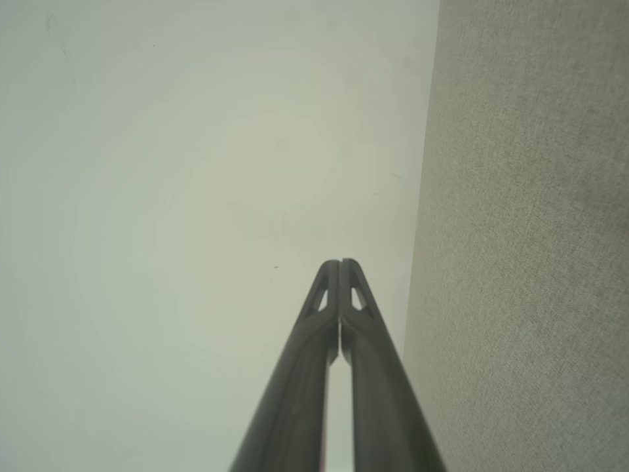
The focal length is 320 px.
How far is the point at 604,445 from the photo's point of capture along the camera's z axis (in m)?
0.128

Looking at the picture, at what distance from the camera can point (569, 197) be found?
0.151 meters

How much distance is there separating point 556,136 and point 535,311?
10.0 cm

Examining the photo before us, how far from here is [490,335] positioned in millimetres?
229

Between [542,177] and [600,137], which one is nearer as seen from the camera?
[600,137]

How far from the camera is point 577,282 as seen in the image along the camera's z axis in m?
0.145

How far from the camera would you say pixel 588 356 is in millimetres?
138

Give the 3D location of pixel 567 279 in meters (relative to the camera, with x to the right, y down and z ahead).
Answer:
(0.133, 0.022, 0.152)

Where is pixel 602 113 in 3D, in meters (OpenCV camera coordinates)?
(0.129, -0.056, 0.131)

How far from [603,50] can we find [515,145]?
0.236ft

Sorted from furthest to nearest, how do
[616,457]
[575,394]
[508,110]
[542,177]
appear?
[508,110]
[542,177]
[575,394]
[616,457]

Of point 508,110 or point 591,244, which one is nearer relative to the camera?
point 591,244

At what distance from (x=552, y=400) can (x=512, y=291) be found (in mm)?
70

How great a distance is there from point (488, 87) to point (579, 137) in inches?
4.29

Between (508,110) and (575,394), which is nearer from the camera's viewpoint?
(575,394)

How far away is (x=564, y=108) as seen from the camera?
154 millimetres

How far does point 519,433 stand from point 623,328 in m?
0.120

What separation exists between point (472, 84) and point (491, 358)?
222 mm

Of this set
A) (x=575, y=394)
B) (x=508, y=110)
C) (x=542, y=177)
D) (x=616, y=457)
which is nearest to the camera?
(x=616, y=457)

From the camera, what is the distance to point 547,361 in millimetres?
166

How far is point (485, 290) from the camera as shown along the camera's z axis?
0.237 metres

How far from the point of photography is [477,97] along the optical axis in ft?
0.822

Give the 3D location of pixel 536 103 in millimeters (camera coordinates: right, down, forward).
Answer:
(128, -77, 175)
